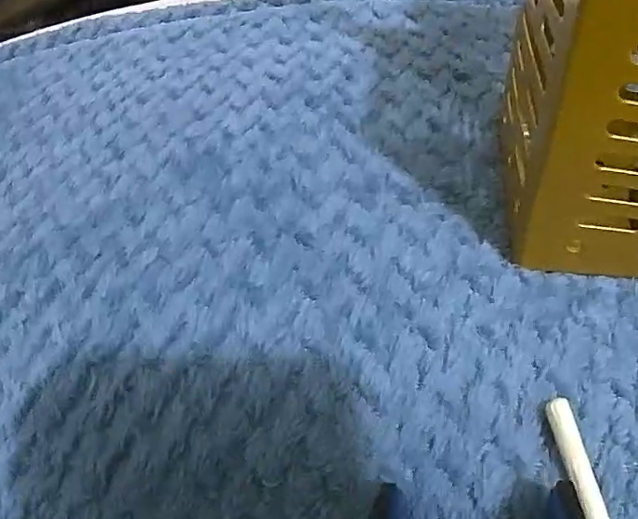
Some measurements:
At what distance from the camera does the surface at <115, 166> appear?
21.1 centimetres.
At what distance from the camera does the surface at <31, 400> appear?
15.1 centimetres.
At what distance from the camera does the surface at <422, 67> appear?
23.2 centimetres.
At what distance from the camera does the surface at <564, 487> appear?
10.5 centimetres.
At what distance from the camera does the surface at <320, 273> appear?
16.5 centimetres.
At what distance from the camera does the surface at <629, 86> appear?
11.3 centimetres.
